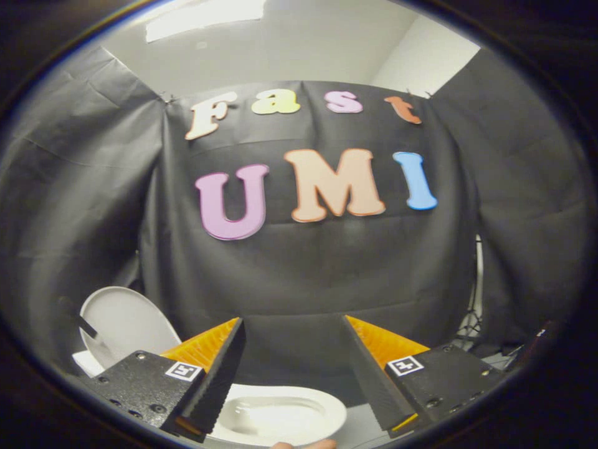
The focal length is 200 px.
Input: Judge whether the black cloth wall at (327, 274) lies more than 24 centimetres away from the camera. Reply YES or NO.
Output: YES
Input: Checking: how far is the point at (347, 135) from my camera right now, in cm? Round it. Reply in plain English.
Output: The camera is 74 centimetres from the point at (347, 135).
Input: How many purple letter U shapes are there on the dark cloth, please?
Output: Just one.
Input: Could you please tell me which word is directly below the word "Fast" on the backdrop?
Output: The word "UMI" is directly below the word "Fast".
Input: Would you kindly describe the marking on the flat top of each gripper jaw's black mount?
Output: A black and white square tag
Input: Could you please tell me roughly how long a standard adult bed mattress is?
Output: A standard adult mattress is roughly 1.9 to 2 metres long.
